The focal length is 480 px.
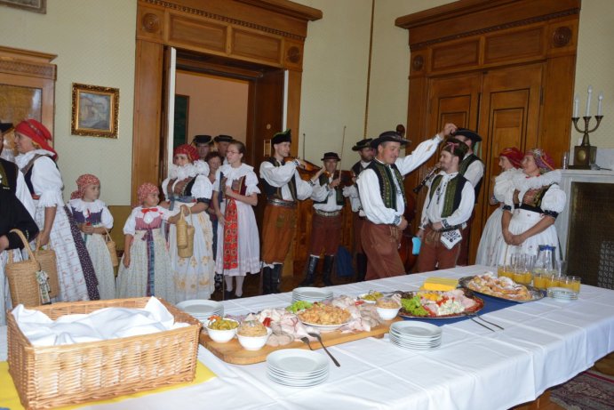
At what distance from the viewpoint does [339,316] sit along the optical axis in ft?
5.77

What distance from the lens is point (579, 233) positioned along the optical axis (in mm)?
4844

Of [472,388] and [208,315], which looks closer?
[472,388]

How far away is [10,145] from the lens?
14.0 feet

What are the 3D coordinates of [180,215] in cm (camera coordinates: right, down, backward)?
(-114, 10, -433)

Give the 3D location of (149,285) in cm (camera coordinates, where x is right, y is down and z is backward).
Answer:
(-141, 72, -432)

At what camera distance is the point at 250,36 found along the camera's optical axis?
6.10 meters

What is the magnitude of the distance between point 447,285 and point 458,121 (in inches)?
174

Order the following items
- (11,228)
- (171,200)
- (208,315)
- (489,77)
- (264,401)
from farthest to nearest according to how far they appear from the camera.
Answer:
(489,77), (171,200), (11,228), (208,315), (264,401)

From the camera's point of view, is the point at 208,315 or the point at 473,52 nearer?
the point at 208,315

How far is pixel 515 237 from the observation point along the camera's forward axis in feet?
13.7

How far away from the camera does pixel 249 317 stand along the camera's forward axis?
1.76 metres

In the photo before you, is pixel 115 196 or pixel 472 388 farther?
pixel 115 196

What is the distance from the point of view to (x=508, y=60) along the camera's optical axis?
5.69 m

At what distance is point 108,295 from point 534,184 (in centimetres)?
385

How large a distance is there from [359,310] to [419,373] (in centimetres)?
44

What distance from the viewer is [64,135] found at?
16.1 feet

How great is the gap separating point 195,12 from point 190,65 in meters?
0.73

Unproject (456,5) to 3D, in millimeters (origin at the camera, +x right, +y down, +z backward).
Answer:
(1880, -2506, -6051)

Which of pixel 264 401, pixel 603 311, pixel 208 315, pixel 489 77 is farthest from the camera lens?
pixel 489 77

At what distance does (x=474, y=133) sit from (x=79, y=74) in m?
4.14

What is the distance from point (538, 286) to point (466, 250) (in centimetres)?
266

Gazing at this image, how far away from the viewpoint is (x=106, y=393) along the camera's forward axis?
1.19 m
